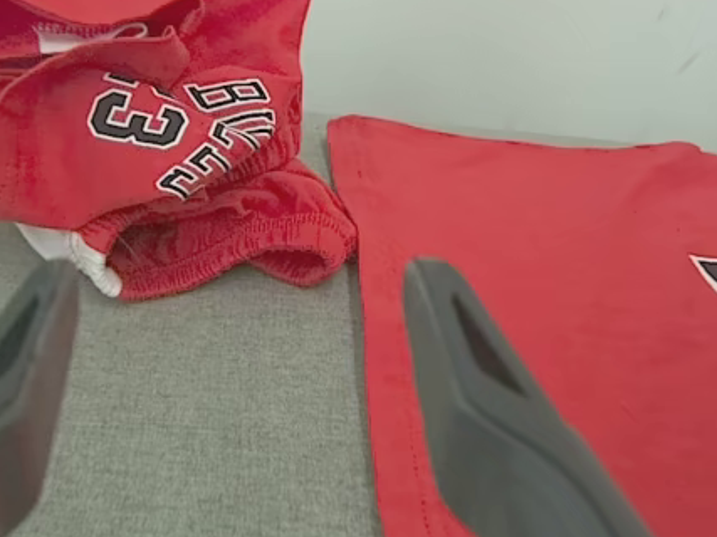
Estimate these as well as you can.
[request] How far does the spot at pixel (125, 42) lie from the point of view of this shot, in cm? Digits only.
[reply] 23.7
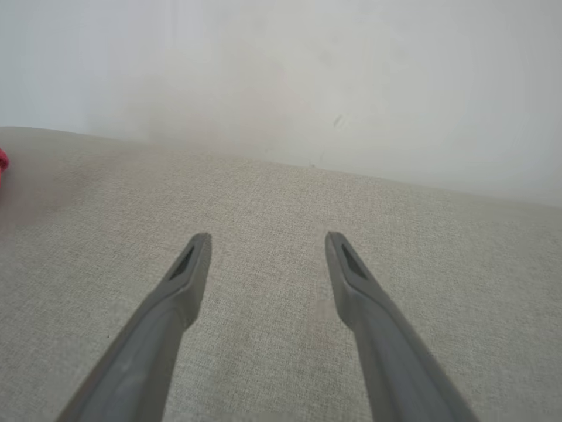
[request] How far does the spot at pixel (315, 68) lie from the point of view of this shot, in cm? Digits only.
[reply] 41.4
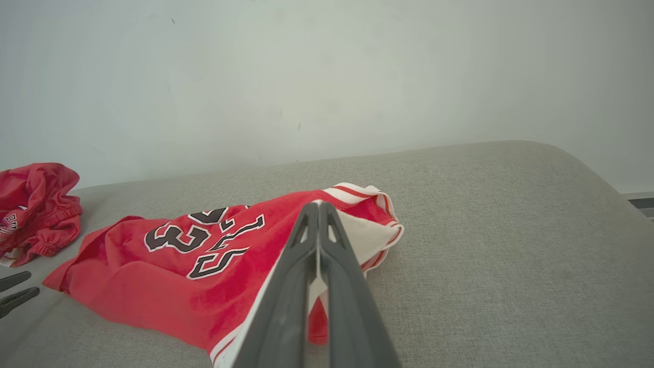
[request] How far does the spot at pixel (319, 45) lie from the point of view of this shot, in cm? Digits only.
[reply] 45.2
